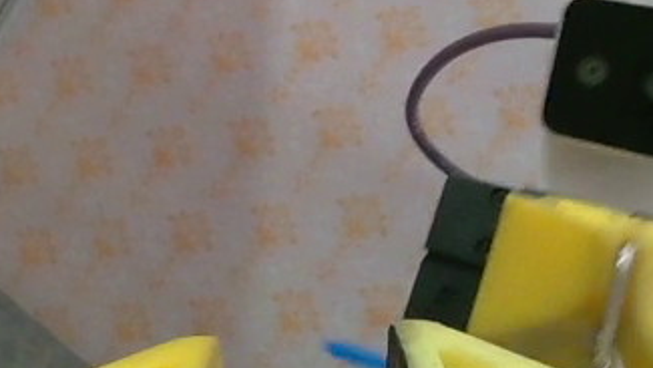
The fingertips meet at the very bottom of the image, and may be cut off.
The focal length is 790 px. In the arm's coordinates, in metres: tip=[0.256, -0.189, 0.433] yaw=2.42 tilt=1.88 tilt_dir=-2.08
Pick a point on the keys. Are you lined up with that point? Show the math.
Keys: pixel (615, 292)
Where the gripper would land if lowered straight down: below the picture
Offset right in the picture ≈ 0.045 m
Offset up in the picture ≈ 0.037 m
Picture right, in the arm's axes = (cos(yaw), sin(yaw)) = (cos(2.42), sin(2.42)) = (-0.751, 0.661)
Picture up, in the arm's axes = (-sin(yaw), cos(yaw)) = (-0.661, -0.751)
Move = offset right × picture right + offset up × picture up = 0.045 × (-0.751, 0.661) + 0.037 × (-0.661, -0.751) = (-0.058, 0.002) m
Target = tip + move = (0.256, -0.189) + (-0.058, 0.002) = (0.198, -0.187) m
Distance to move = √((-0.058)² + 0.002²) = 0.058 m
Lined up (within 0.02 m)? 0.058 ≥ 0.02, so no
